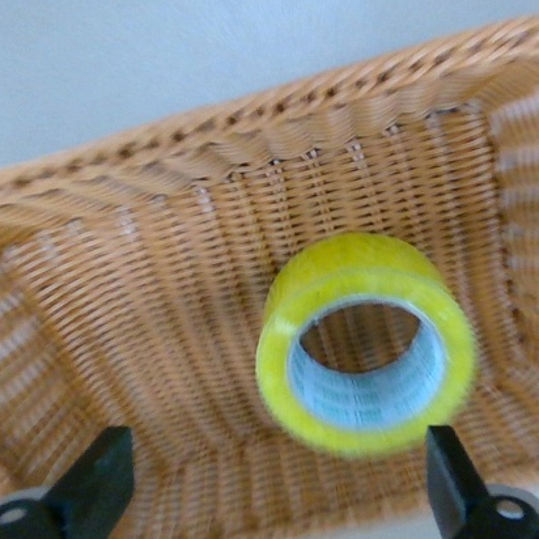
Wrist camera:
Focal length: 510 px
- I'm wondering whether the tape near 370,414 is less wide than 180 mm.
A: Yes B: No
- A
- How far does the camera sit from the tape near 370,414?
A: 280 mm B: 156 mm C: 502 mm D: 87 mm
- A
